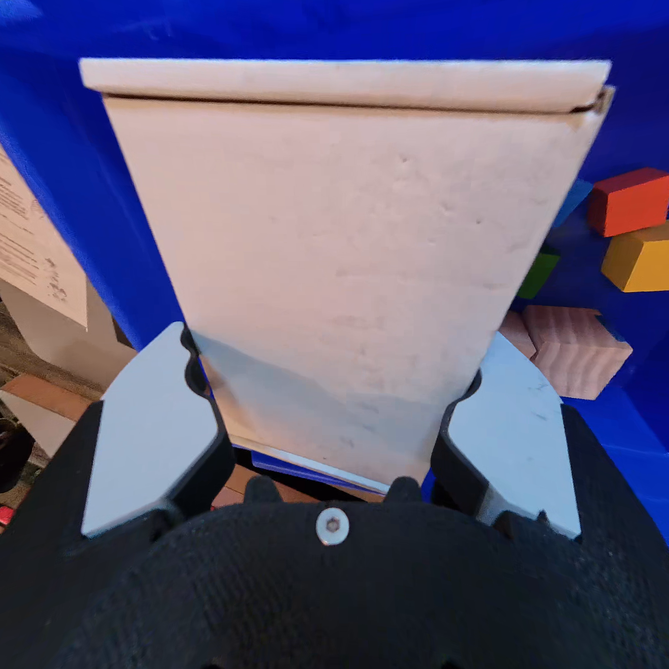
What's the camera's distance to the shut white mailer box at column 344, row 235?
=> 0.070 m.
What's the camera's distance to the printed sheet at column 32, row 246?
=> 0.263 m.
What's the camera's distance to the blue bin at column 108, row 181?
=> 0.114 m.
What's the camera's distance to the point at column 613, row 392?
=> 0.192 m.
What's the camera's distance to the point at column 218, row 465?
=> 0.070 m.
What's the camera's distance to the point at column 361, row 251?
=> 0.071 m.
